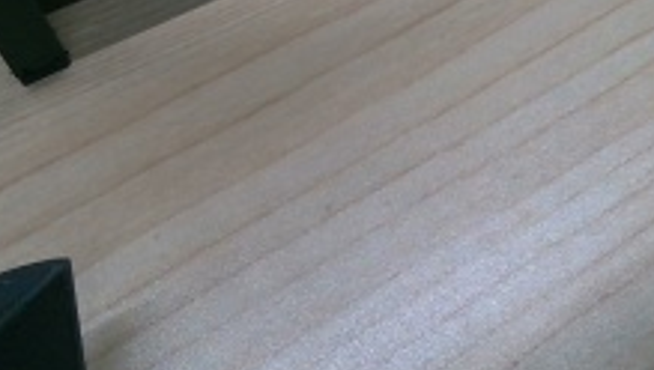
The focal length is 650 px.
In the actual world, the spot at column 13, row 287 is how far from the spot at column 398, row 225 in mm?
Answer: 59 mm
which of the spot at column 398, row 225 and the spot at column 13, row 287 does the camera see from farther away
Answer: the spot at column 398, row 225
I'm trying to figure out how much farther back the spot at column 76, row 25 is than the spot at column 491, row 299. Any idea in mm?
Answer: 30 mm
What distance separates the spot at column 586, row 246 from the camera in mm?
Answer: 106 mm
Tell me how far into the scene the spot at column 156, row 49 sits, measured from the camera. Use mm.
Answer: 128 mm
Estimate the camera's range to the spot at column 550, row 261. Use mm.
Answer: 104 mm
